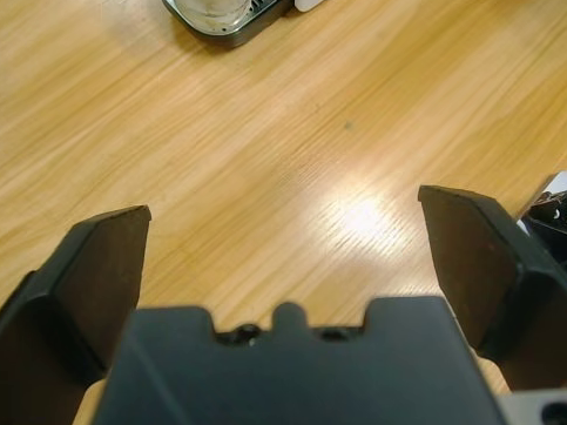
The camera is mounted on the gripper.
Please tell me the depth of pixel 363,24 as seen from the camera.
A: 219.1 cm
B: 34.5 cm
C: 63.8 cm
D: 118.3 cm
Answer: B
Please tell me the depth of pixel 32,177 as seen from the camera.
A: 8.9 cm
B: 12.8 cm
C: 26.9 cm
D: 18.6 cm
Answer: C
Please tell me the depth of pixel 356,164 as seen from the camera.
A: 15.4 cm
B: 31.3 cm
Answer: B
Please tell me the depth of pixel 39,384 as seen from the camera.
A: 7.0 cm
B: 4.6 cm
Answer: A
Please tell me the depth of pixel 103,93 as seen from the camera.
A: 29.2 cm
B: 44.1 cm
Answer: A
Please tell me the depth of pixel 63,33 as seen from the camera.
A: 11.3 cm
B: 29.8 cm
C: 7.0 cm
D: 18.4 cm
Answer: B
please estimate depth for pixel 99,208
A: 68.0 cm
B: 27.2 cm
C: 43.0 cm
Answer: B
